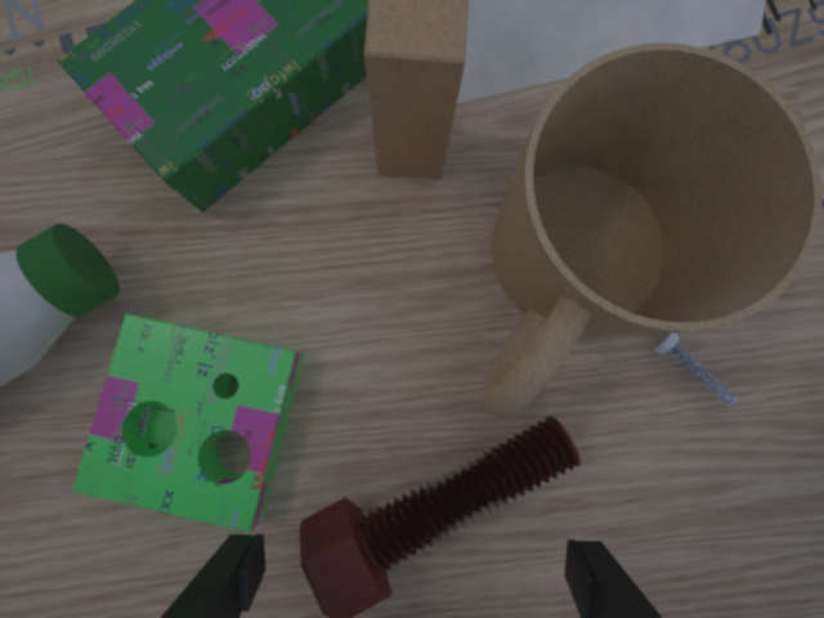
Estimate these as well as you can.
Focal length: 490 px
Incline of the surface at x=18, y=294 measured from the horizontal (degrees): 28
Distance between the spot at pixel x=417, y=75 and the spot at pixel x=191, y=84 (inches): 3
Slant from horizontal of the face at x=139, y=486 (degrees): 0
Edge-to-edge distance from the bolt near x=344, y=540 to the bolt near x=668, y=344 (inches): 2
